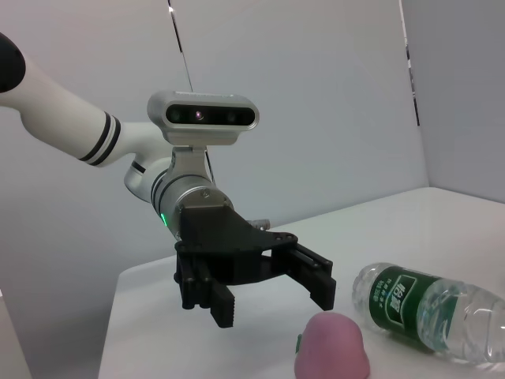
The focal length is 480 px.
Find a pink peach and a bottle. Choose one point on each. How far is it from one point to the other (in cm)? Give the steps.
Pink peach: at (331, 347), depth ≈ 37.4 cm
Bottle: at (431, 313), depth ≈ 38.2 cm
Difference across the image ≈ 8.4 cm
Depth difference = 38.2 − 37.4 = 0.8 cm
Total distance = √(difference across the image² + depth difference²) = √(8.4² + 0.8²) = 8.4 cm
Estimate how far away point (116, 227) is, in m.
0.83
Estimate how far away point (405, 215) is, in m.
0.78
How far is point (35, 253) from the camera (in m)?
0.81
